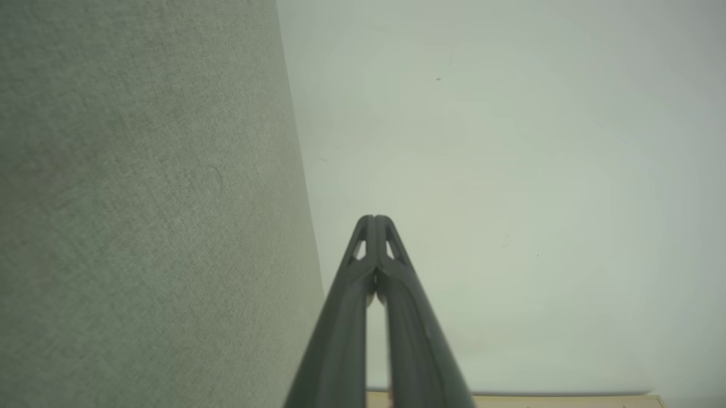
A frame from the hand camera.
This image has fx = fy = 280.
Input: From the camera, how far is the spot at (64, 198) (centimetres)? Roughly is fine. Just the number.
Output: 11
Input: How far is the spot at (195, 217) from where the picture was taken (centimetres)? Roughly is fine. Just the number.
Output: 19
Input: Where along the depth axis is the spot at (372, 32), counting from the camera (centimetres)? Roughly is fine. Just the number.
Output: 48
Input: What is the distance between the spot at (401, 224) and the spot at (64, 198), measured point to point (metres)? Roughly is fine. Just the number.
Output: 0.61
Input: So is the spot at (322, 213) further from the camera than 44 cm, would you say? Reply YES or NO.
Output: YES
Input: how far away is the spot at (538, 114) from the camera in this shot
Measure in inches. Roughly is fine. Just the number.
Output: 21
